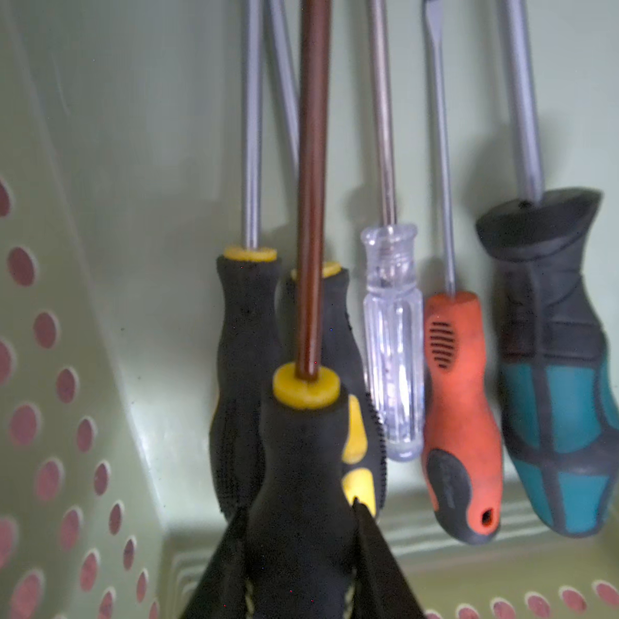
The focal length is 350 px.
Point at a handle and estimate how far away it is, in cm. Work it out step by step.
Position in the image: (563, 424)
Endpoints: (538, 206), (571, 536)
Size in pixels = sqrt((571 - 538)^2 + (536 - 206)^2) = 332 px
Physical size: about 10.4 cm
Depth = focal length * physical size / size in pixels = 350 * 10.4 / 332 = 11.0 cm
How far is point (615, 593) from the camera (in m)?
0.144
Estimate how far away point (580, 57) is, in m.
0.096
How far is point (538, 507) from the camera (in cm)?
11.9
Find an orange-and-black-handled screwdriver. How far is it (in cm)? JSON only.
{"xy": [463, 452], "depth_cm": 11.5}
